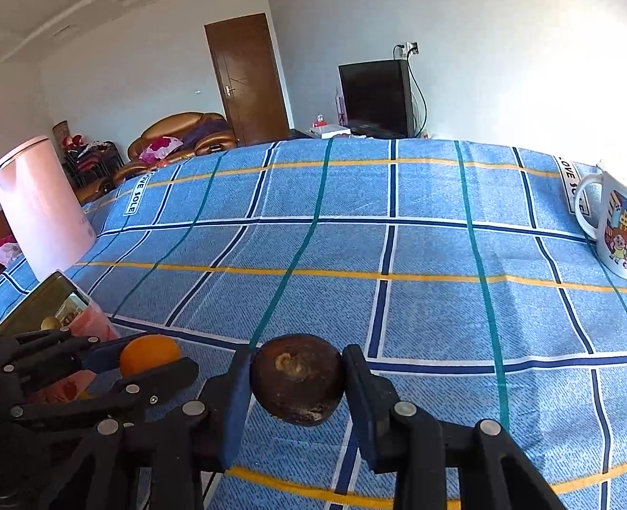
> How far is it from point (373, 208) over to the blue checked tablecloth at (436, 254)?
3.3in
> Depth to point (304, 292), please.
8.6in
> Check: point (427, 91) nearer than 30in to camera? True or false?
false
